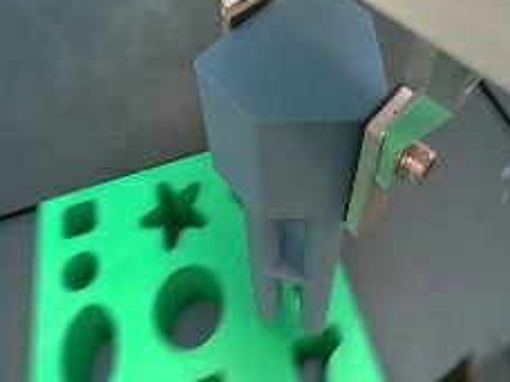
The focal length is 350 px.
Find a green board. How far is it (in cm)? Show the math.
Position in the image: (119, 264)
Opposite edges: (34, 330), (363, 330)
Span in pixels = 363 - 34 = 329 px
Actual span ~ 24.4 cm
Distance = focal length * actual span / span in pixels = 350 * 24.4 / 329 = 26.0 cm
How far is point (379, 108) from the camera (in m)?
0.119
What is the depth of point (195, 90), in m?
0.379
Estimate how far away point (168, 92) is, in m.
0.371
